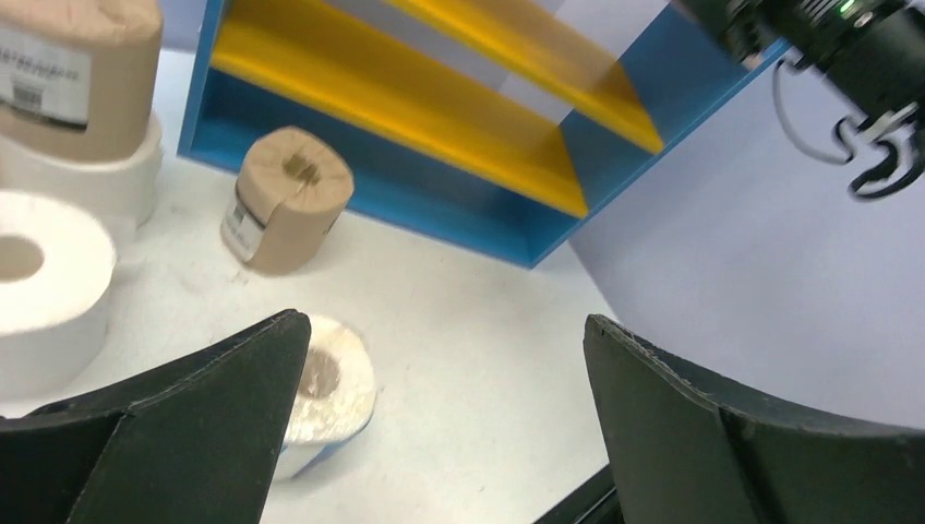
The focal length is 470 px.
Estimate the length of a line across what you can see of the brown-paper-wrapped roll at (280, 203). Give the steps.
True size ≈ 14.7 cm
Edge pixels: (244, 262), (320, 141)
Size in the image = √((320 − 244)² + (262 − 141)²) = 143 px
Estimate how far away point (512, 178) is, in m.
0.603
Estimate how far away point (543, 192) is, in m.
0.626
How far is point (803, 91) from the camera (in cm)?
63.9
